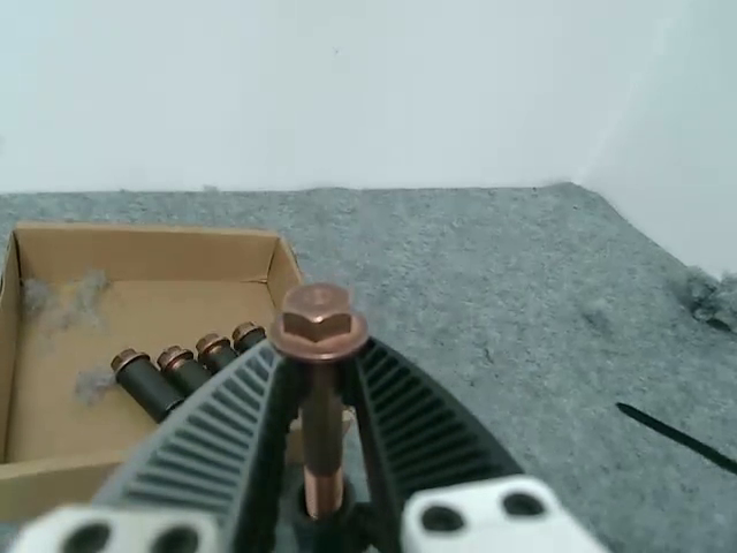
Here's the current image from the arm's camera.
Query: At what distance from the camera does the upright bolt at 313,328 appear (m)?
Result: That's 0.114 meters.
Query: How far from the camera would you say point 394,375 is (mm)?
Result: I'd say 108 millimeters.
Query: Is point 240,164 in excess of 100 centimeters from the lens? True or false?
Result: false
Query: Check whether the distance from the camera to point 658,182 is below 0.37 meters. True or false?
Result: false
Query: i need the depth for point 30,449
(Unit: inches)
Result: About 10.7 inches from the camera.
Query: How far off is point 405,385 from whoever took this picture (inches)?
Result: The depth is 4.1 inches.
